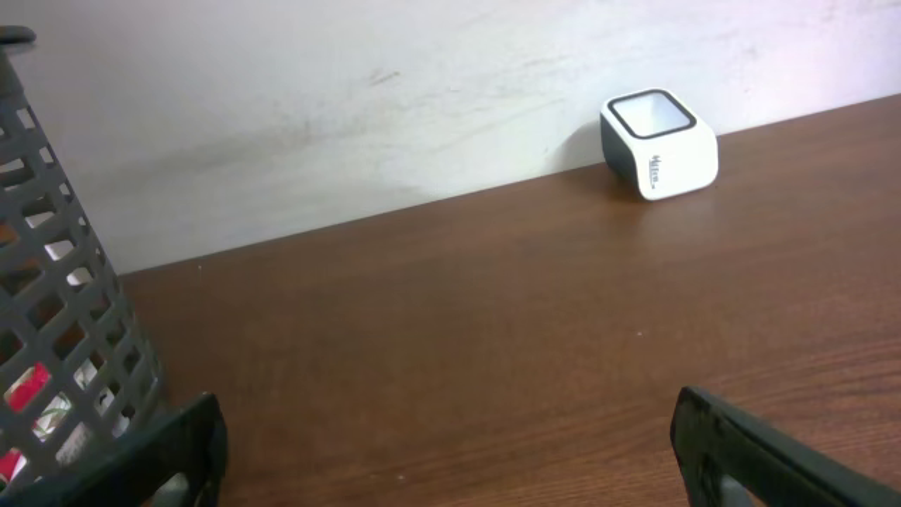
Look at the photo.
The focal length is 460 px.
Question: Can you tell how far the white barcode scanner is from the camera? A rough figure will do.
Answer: 19 in

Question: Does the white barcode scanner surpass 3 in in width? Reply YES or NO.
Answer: YES

